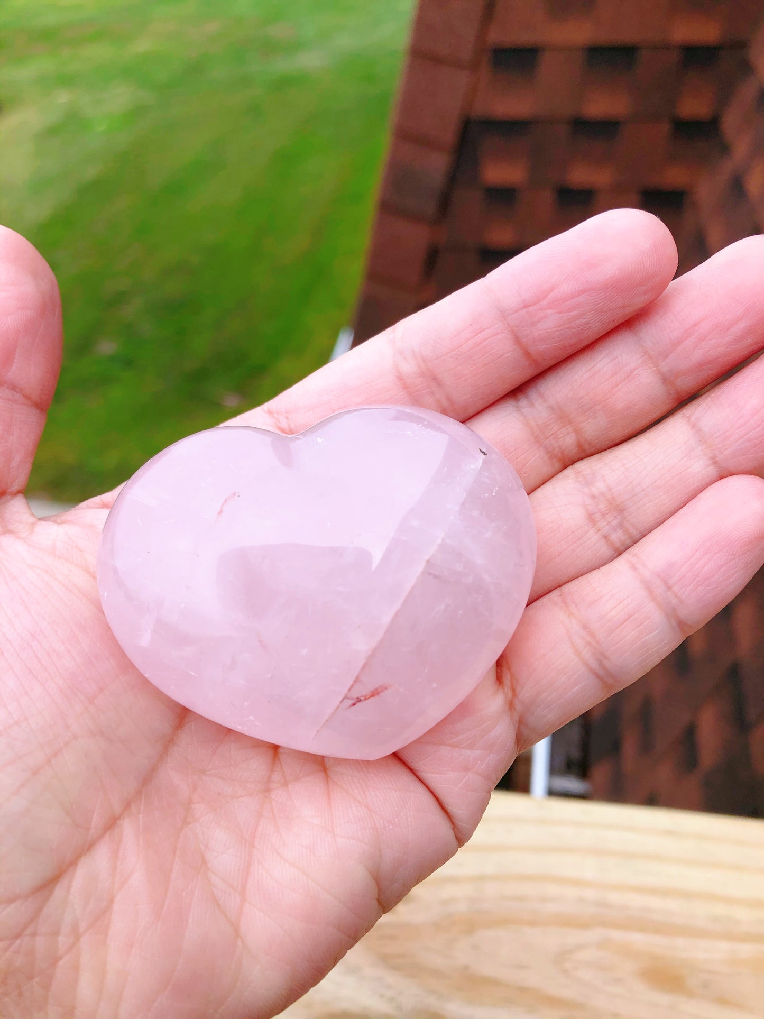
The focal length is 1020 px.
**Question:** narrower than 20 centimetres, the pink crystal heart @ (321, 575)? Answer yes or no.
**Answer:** yes

